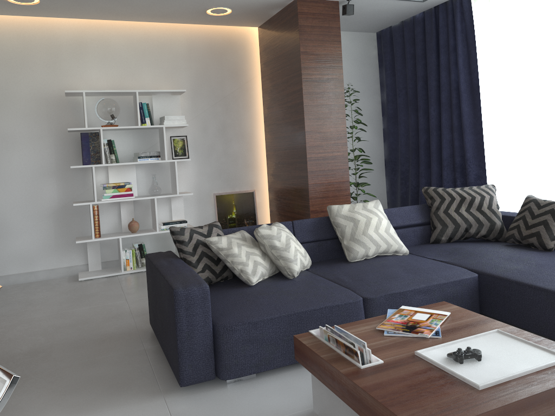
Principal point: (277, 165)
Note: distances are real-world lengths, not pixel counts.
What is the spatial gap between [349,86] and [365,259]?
10.1 ft

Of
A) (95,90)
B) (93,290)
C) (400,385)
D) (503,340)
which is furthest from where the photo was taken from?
(95,90)

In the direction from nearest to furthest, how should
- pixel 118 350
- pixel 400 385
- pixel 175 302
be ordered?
pixel 400 385 → pixel 175 302 → pixel 118 350

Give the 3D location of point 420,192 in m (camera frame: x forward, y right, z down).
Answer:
(5.47, 1.63, 0.31)

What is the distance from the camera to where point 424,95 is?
538 centimetres

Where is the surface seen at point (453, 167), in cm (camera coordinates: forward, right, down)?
(506, 186, 2)

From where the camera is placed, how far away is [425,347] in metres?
1.79

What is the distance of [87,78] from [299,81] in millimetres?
2171

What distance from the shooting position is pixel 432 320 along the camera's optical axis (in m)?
2.02

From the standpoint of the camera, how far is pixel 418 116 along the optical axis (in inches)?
218

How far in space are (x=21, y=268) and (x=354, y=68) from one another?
4.30m

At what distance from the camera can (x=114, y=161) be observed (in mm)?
4769

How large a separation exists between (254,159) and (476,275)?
314cm

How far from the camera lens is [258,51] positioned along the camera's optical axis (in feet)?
18.4

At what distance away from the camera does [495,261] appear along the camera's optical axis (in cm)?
304

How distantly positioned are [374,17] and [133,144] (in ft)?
9.84

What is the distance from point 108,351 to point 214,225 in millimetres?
970

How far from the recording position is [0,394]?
0.90 meters

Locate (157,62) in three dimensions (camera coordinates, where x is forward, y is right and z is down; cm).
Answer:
(515, -129, -111)

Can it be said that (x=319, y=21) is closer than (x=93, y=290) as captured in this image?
No

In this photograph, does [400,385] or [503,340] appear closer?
[400,385]

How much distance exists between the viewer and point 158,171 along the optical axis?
16.9 ft

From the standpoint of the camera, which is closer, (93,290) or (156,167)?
(93,290)
